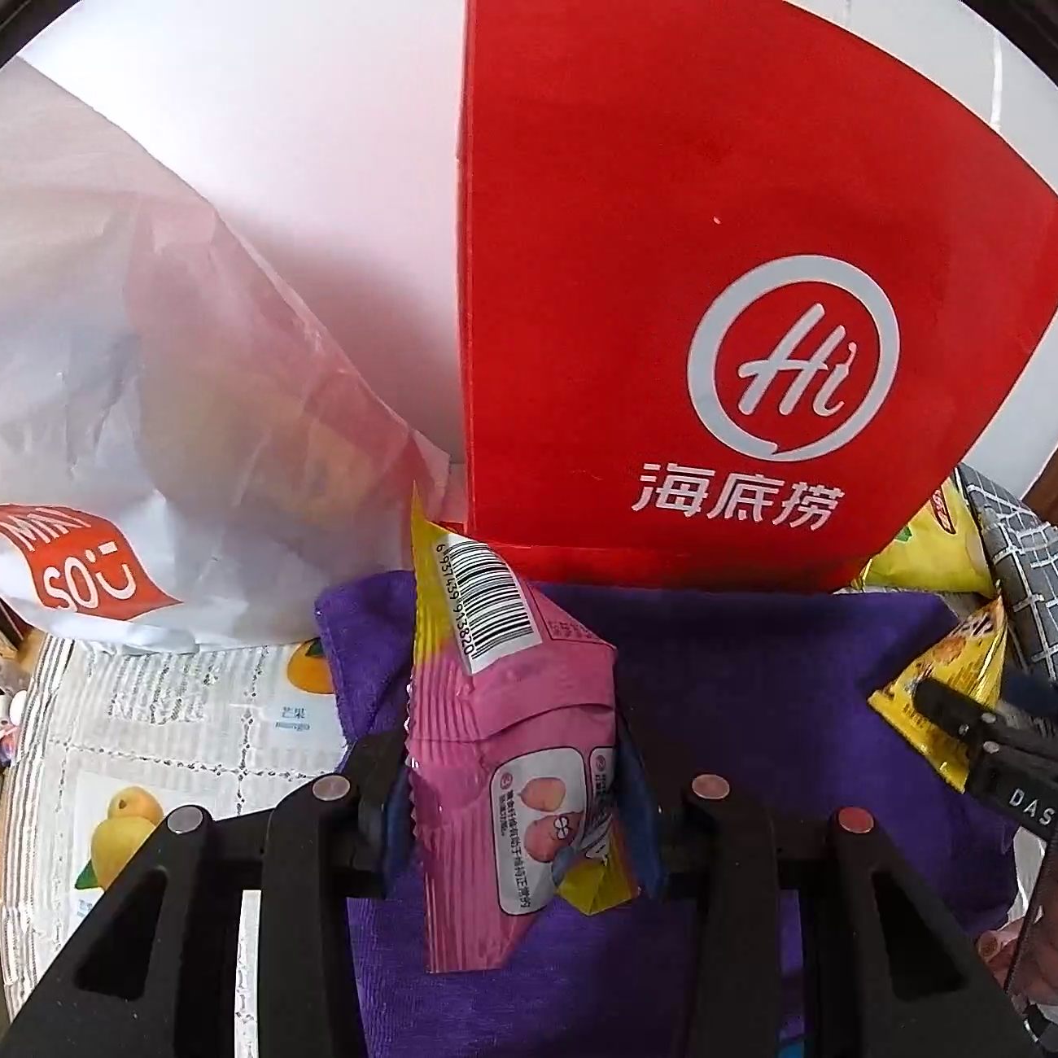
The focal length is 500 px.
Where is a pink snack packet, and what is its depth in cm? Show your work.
Pixel: (511, 692)
Endpoints: (407, 738), (615, 729)
Apparent size = sqrt((615 - 407)^2 + (738 - 729)^2) = 208 px
Real size ≈ 4.0 cm
Distance = focal length * real size / apparent size = 500 * 4.0 / 208 = 9.6 cm
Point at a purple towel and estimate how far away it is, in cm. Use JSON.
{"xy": [760, 684], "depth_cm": 23.0}
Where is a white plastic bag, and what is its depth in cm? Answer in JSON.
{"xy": [136, 431], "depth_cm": 10.2}
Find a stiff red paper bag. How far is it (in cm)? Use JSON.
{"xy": [760, 277], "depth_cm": 11.5}
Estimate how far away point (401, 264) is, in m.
0.216
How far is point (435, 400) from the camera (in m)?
0.281
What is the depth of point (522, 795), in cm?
8.3
